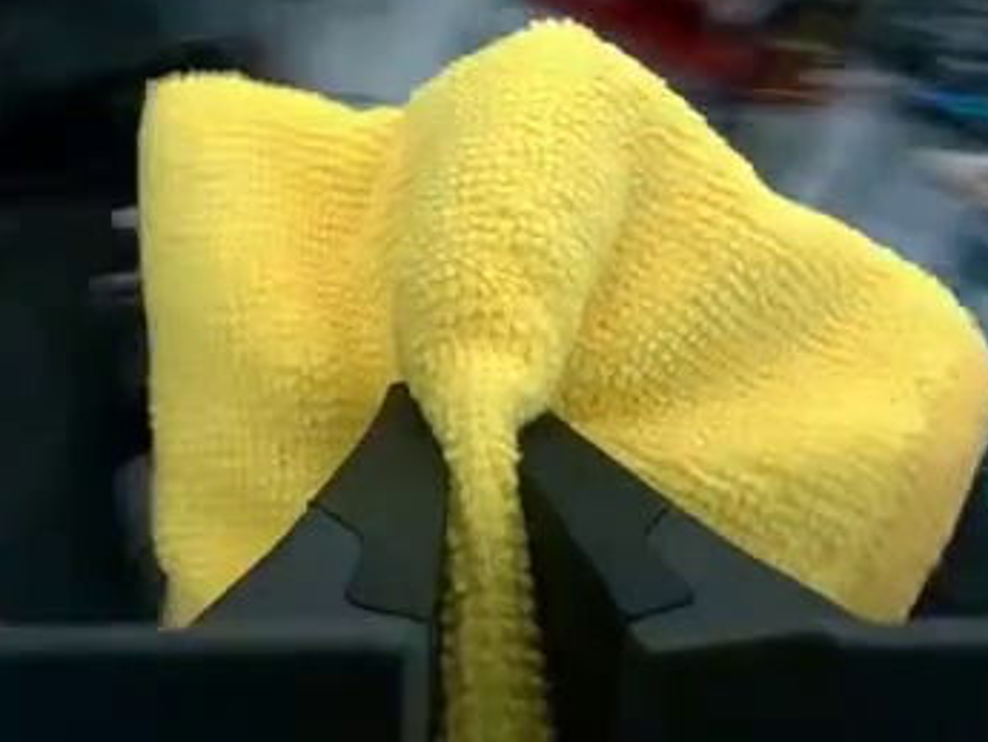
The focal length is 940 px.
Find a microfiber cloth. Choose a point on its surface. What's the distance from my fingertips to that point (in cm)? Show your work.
Where the fingertips would meet: pixel (476, 434), depth ~ 10.9 cm
Microfiber cloth: pixel (511, 244), depth ~ 9.6 cm
Ahead = object depth - fingertip depth = 9.6 - 10.9 = -1.3 cm
Right of the fingertips ~ 0.2 cm
Down from the fingertips ~ -2.2 cm
Distance = sqrt(ahead**2 + right**2 + down**2) = sqrt((-1.3)**2 + 0.2**2 + (-2.2)**2) = 2.6 cm
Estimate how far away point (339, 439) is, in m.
0.100
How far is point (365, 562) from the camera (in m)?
0.064
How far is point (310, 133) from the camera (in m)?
0.112
